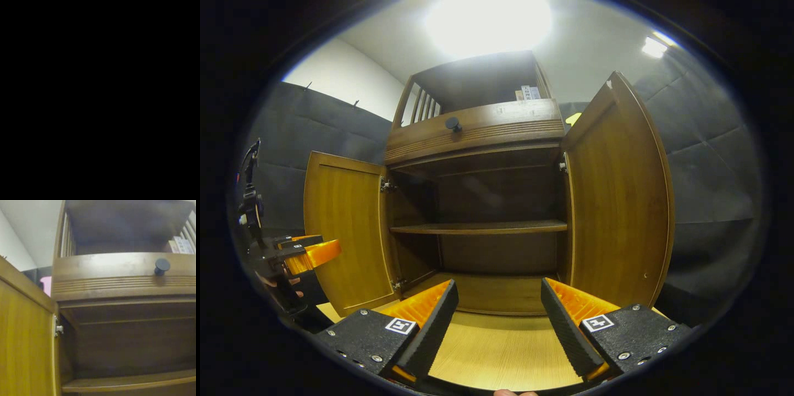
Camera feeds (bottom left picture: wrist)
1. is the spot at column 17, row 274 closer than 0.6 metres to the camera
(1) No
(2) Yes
2
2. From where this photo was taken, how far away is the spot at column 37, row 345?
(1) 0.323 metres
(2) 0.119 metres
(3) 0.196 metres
1
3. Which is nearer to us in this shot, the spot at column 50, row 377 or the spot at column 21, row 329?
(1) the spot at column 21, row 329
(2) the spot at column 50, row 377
1
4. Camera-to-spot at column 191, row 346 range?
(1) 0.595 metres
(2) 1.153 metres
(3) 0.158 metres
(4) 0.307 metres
1
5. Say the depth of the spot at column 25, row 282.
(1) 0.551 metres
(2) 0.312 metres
2
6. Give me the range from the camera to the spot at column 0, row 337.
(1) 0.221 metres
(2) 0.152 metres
1
